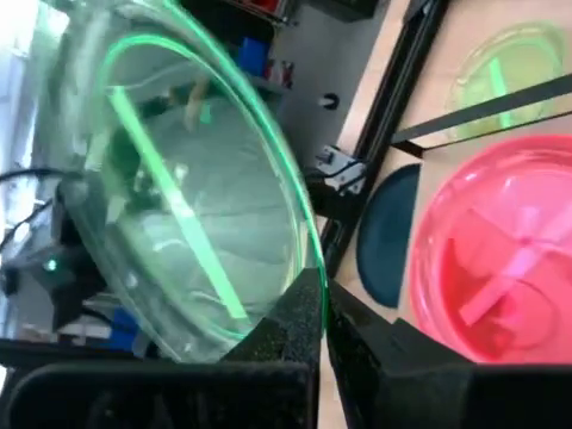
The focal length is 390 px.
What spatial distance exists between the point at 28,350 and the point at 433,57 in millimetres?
760

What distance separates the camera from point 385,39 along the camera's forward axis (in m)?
0.721

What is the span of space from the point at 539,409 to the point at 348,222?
2.141 ft

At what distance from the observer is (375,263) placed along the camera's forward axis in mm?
572

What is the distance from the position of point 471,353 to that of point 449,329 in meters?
0.023

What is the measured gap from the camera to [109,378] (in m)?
0.035

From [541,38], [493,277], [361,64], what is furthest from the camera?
[361,64]

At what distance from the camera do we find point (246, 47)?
3.762m

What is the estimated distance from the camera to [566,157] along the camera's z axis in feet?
0.721

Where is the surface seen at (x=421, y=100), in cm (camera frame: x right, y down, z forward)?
(21.0, -17.7, 60.1)

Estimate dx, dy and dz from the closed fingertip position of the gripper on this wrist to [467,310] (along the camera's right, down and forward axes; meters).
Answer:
(0.115, 0.046, 0.152)

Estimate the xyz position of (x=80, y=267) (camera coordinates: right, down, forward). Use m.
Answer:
(-0.189, 0.049, 0.348)

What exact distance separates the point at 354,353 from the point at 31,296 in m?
0.363

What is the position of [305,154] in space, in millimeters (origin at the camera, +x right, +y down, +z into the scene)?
(154, -480, 3084)

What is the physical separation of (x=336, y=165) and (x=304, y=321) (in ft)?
2.241

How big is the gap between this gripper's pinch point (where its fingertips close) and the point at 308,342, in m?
0.044

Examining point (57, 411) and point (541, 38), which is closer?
point (57, 411)

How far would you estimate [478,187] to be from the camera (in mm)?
273

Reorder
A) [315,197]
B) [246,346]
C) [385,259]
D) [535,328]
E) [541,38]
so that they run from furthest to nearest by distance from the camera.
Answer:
[315,197] > [385,259] > [541,38] > [535,328] > [246,346]

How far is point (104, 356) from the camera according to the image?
618mm

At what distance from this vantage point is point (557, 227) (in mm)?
221

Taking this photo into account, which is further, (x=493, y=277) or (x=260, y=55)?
(x=260, y=55)

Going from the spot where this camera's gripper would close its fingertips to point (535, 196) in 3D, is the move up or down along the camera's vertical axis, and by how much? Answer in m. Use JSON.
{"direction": "up", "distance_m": 0.031}

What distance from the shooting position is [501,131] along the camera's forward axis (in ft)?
0.898

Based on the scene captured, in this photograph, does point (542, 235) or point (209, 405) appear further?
point (542, 235)

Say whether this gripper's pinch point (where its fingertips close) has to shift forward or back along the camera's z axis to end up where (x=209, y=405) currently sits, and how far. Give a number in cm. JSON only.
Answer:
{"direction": "back", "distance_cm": 7.3}

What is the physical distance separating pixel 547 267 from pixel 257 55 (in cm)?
391.8
